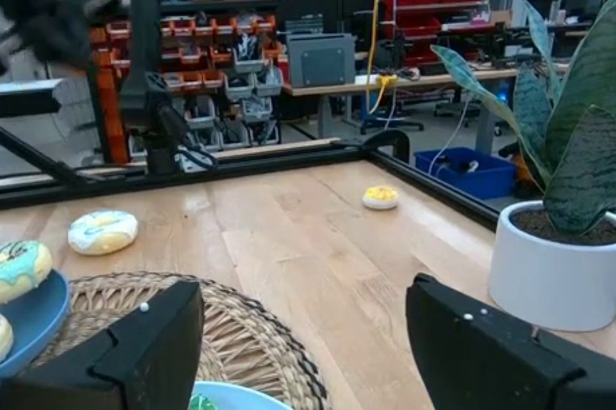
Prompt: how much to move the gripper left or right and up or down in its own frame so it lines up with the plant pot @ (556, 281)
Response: 21.2 centimeters to the right, 10.4 centimeters down

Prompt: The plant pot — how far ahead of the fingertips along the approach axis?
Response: 19.5 centimeters

